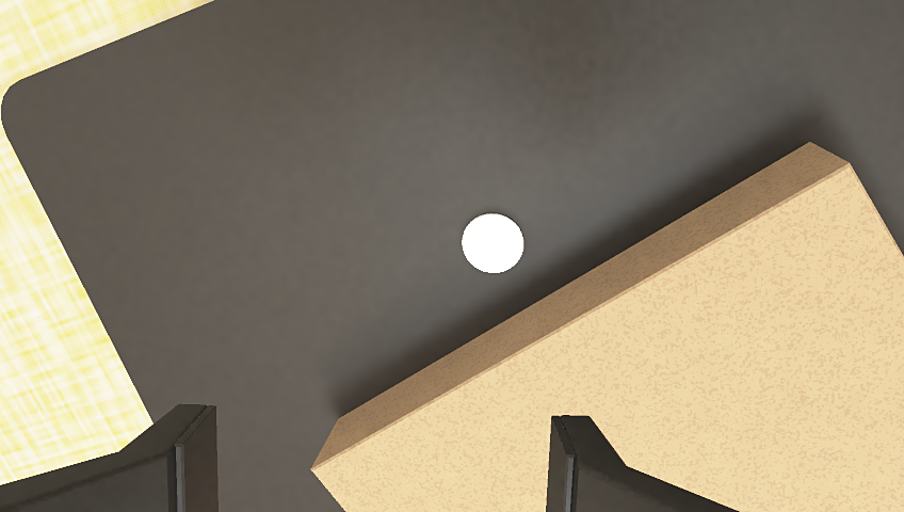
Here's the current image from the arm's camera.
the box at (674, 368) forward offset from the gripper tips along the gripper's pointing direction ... 90 mm.
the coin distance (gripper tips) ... 133 mm.
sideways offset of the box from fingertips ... 85 mm to the right.
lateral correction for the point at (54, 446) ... Left.
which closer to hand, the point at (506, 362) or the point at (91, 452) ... The point at (506, 362).
